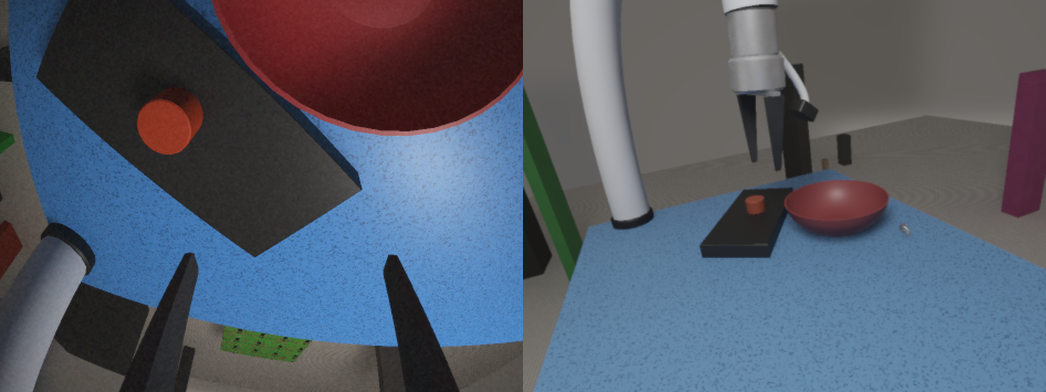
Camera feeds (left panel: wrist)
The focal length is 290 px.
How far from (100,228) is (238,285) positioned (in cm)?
18.3

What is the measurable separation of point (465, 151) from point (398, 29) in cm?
12.2

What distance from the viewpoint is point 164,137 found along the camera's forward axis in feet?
0.572

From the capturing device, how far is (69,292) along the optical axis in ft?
0.996

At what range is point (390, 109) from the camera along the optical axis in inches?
6.16

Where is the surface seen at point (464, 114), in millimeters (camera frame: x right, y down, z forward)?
(115, -48, 134)

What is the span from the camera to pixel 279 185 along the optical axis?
0.217m

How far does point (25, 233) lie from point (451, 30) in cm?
298.1

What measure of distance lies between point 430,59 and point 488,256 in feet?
0.865

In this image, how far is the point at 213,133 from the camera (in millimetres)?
198

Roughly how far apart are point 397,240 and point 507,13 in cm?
23.0

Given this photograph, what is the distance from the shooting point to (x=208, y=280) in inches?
13.80

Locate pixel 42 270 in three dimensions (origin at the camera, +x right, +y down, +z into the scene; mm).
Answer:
(-267, 89, 278)

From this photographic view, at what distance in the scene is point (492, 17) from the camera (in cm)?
11.6

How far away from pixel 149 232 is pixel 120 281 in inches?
5.75

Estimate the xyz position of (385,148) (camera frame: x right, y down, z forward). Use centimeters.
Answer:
(9.7, -3.8, 21.4)

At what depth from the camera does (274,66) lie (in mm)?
147

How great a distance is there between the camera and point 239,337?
6.413ft
